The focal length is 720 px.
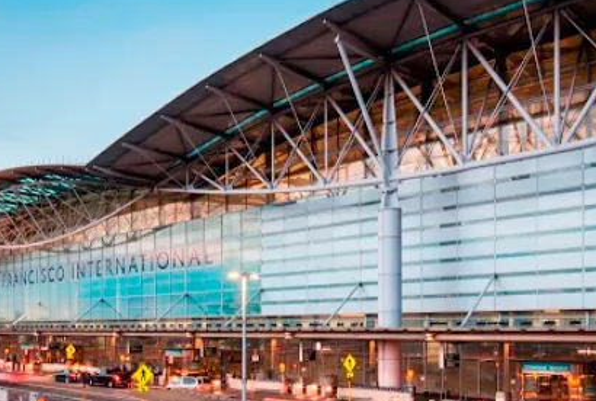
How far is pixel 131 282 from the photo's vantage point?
67.2 m

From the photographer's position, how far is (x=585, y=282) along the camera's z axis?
3674cm

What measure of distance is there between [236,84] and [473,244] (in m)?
17.0

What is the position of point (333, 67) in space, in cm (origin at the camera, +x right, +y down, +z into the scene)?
(205, -786, 4270)

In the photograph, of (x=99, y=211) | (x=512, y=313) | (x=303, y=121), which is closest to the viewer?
(x=512, y=313)

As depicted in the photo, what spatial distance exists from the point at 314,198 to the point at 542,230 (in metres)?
16.9

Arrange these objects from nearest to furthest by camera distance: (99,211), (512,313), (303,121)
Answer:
1. (512,313)
2. (303,121)
3. (99,211)

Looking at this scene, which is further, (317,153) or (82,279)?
(82,279)

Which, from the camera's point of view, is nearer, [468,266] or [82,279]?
[468,266]

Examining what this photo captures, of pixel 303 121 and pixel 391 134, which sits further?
pixel 303 121

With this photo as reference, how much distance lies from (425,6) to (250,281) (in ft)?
88.7

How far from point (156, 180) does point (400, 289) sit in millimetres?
28721

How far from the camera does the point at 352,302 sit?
47.0 meters

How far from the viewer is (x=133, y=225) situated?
2666 inches

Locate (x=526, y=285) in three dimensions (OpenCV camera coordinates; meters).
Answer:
(12.07, 4.50, 38.88)

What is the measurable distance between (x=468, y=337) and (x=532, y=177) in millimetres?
9512

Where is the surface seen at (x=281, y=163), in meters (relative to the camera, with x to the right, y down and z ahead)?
(-1.32, -2.78, 53.93)

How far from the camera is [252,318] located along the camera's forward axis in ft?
175

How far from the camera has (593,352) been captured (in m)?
38.3

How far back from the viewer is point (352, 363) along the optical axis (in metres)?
40.7

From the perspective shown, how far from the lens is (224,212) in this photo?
57.2 m

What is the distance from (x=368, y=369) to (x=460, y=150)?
1663 centimetres

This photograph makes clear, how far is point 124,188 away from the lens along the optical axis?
66.2 meters
